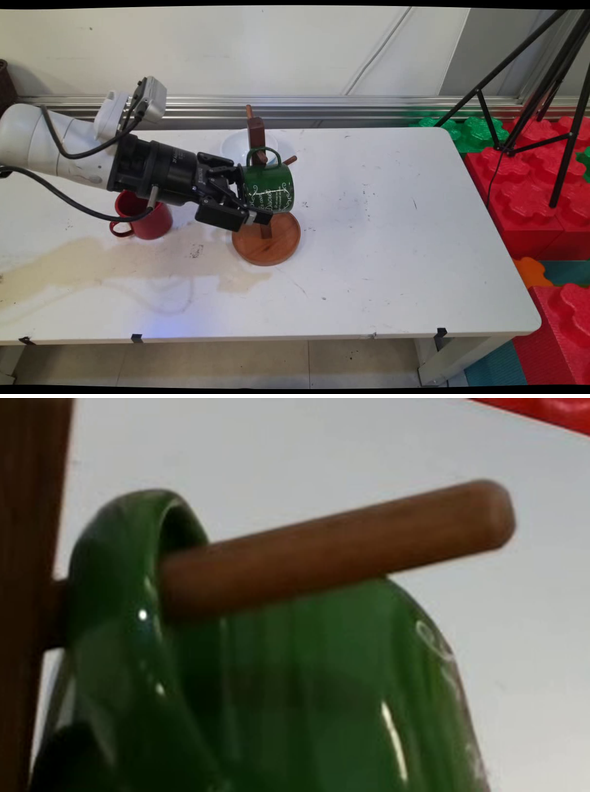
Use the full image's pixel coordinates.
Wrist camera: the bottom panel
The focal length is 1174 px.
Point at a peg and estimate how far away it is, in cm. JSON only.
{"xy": [331, 553], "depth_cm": 14.6}
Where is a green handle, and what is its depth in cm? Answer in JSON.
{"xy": [141, 652], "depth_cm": 14.6}
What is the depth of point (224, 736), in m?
0.159
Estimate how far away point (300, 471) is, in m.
0.634
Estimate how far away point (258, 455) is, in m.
0.636
